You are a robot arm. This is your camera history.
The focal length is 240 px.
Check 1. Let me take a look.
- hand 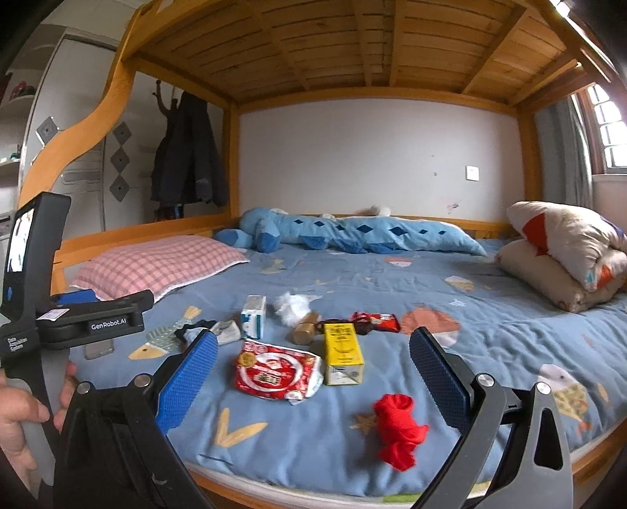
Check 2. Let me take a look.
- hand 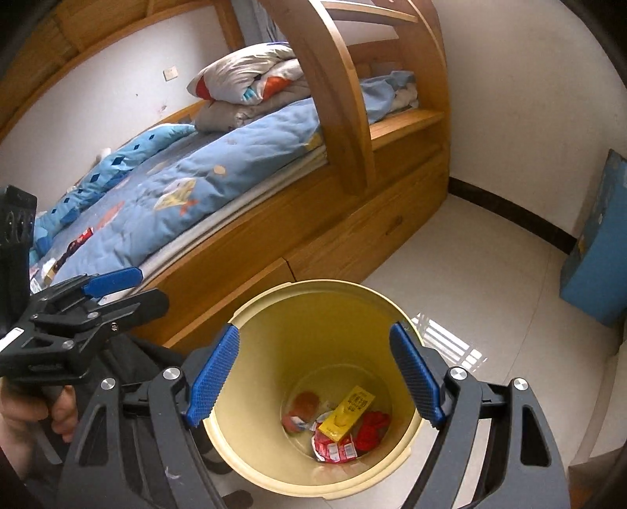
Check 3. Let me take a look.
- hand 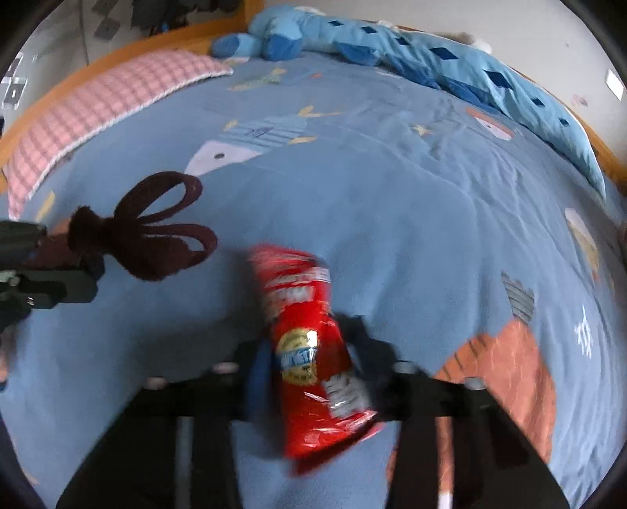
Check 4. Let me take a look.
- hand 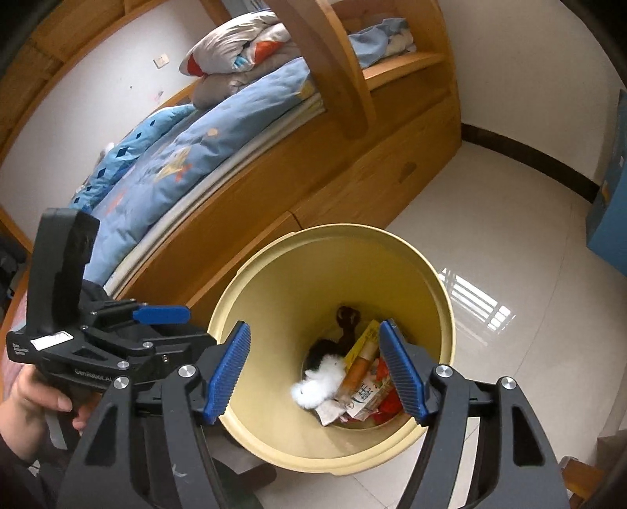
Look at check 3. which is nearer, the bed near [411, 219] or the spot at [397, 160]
bed near [411, 219]
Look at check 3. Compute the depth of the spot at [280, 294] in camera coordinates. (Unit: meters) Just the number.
0.111
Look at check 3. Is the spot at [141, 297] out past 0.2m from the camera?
no
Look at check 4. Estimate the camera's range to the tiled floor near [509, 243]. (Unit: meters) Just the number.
0.450
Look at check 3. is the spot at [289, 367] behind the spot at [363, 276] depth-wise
no
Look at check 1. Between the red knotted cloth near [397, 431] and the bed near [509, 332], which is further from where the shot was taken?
bed
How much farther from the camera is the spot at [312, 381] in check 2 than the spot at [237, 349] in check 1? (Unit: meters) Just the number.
0.090
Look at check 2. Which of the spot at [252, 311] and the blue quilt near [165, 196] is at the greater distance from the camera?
blue quilt near [165, 196]
